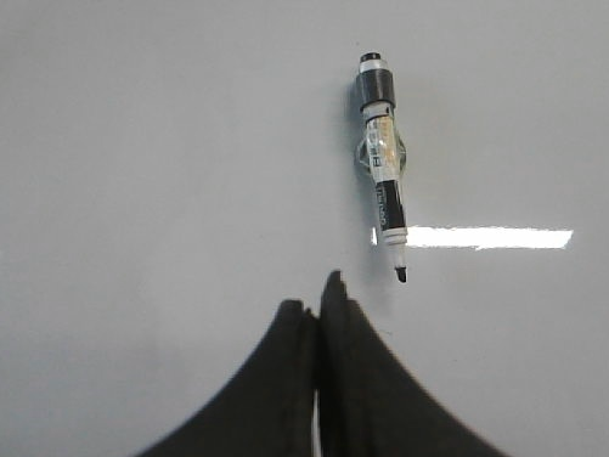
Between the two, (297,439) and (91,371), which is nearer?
(297,439)

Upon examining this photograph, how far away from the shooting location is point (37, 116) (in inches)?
14.86

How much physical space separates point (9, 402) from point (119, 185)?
142mm

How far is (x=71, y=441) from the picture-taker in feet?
1.174

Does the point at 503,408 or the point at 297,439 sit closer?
the point at 297,439

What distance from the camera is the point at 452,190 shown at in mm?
364

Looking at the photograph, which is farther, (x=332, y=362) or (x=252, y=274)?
(x=252, y=274)

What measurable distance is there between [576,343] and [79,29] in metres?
0.362

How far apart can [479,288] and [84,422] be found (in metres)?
0.245

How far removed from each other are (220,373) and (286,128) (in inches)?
6.06

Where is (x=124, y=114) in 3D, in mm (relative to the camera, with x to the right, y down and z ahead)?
(-113, -71, 376)

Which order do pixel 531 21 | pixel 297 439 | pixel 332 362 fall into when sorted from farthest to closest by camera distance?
pixel 531 21 → pixel 332 362 → pixel 297 439

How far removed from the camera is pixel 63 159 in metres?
0.374

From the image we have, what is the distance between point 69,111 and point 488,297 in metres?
0.282

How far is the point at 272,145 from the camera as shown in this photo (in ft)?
1.217

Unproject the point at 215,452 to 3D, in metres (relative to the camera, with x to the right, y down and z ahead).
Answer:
(-0.010, 0.025, 0.067)

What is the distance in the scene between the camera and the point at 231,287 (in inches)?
14.30

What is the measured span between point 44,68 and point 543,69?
314mm

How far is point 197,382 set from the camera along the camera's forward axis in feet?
1.177

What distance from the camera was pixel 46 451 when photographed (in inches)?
14.09

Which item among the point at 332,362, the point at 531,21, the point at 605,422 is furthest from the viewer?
the point at 531,21

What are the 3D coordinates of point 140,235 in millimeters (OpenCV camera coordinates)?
(-100, 4, 368)

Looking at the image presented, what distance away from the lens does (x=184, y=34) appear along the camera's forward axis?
380 mm
